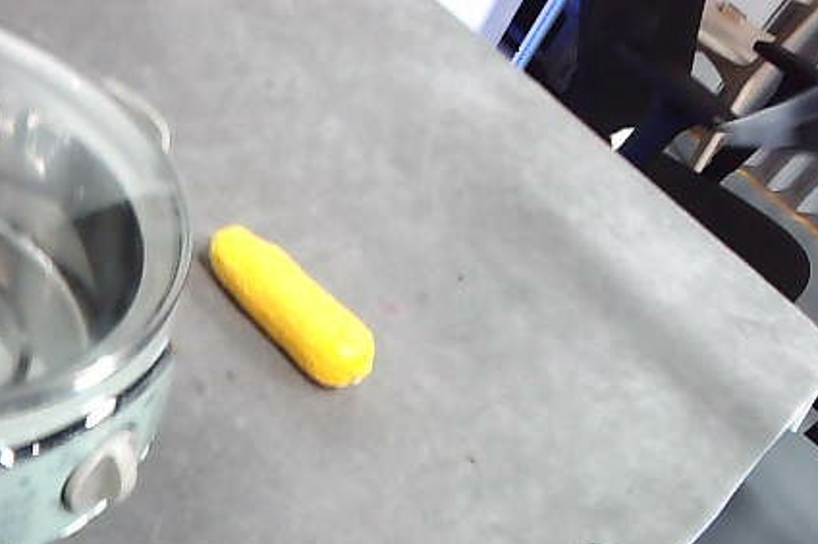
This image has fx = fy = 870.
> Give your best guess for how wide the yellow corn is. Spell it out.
Four centimetres
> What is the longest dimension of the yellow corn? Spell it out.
Fourteen centimetres
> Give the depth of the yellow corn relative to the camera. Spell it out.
Fifty-three centimetres
